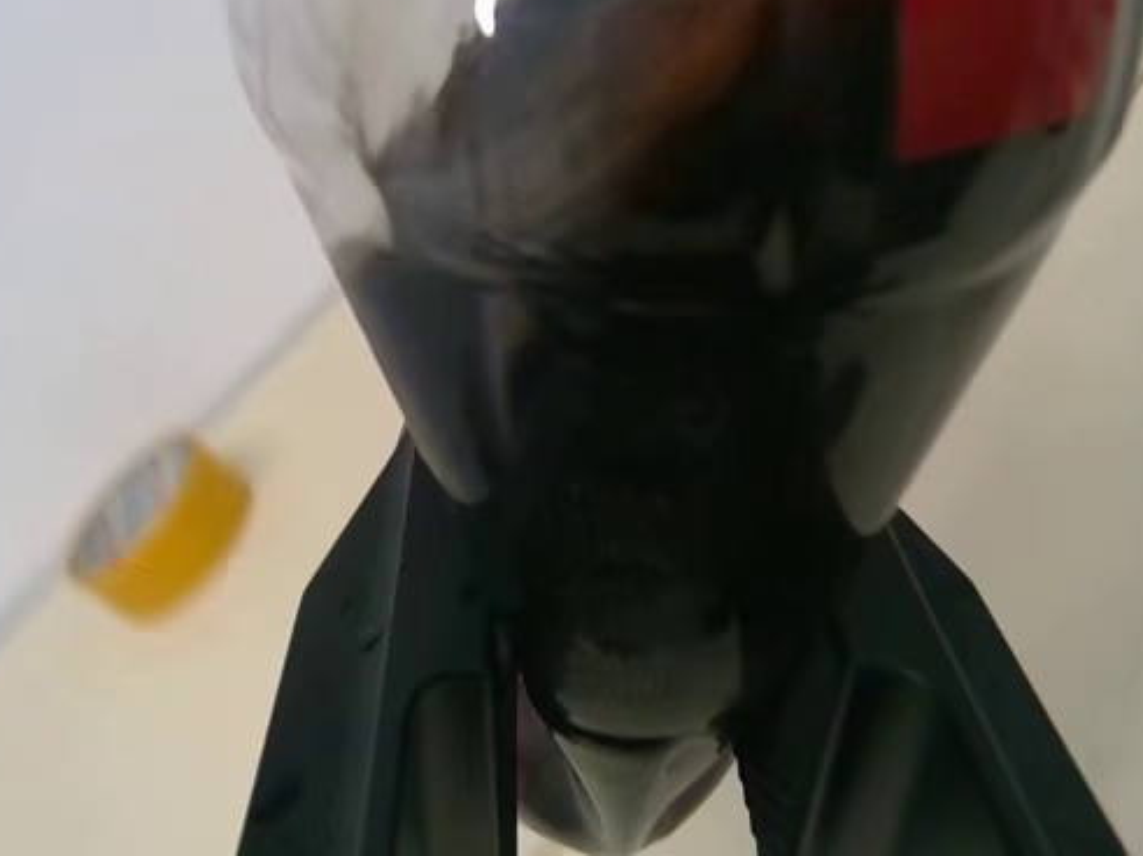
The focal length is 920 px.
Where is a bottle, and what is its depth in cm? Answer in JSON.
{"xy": [690, 75], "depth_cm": 6.0}
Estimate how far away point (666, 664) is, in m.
0.066
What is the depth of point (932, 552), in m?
0.073
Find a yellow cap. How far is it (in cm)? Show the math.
Position in the image: (171, 517)
Opposite edges: (105, 599), (217, 459)
Span in the image = sqrt((217 - 105)^2 + (599 - 459)^2) = 179 px
Physical span ≈ 7.9 cm
Depth = focal length * physical span / span in the image = 920 * 7.9 / 179 = 40.6 cm
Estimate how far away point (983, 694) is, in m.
0.062
